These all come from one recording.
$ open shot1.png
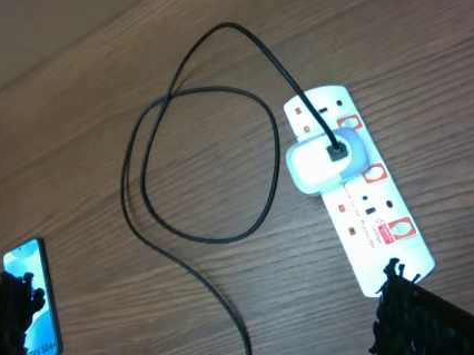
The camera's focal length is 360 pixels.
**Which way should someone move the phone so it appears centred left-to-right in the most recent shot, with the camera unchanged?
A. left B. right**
B

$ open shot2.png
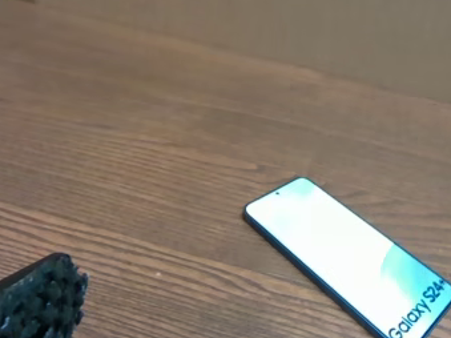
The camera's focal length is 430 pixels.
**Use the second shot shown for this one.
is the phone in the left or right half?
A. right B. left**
A

